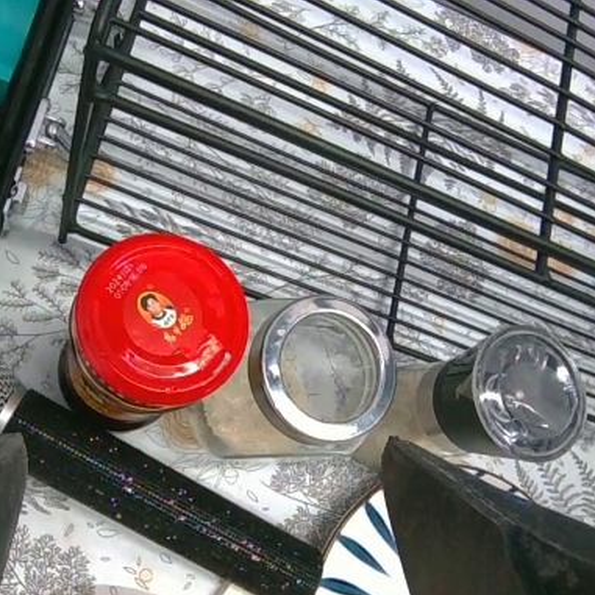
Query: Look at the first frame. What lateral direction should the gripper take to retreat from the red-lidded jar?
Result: Right.
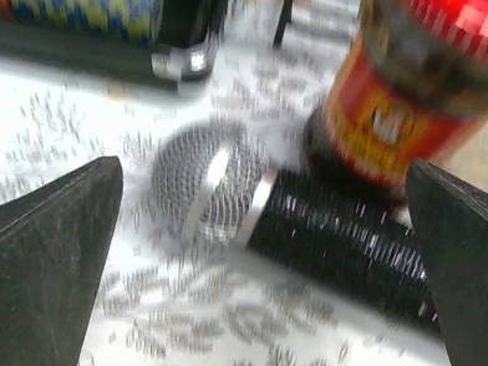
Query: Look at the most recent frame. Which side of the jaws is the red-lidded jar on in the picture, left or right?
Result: Right.
